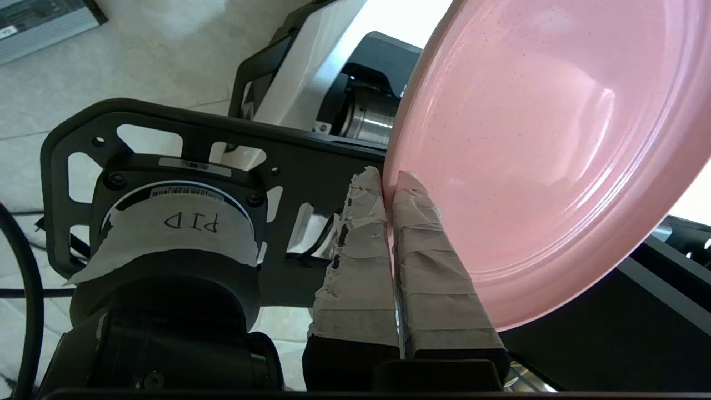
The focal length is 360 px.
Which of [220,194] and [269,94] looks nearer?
[220,194]

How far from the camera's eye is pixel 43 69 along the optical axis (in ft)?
2.22

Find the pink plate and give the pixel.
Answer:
(533,139)

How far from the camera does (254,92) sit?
23.89 inches

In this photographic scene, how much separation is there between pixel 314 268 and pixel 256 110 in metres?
0.40

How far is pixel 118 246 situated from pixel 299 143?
0.390 ft

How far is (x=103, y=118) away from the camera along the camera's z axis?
0.20 m

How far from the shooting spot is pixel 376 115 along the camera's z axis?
0.69 meters

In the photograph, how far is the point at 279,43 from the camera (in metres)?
0.56

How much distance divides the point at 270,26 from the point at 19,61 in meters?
0.46

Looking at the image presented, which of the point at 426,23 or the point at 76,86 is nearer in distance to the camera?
the point at 426,23

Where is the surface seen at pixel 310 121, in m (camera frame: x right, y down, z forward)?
(-0.080, -0.144, 0.619)

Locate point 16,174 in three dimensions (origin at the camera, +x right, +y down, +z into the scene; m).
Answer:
(-0.737, -0.068, 0.772)

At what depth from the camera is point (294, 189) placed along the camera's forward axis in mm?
254

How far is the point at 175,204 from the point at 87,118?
68 mm

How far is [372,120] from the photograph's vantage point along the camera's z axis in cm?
69.2

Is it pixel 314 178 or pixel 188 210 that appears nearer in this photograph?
pixel 188 210

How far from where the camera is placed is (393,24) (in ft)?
1.82
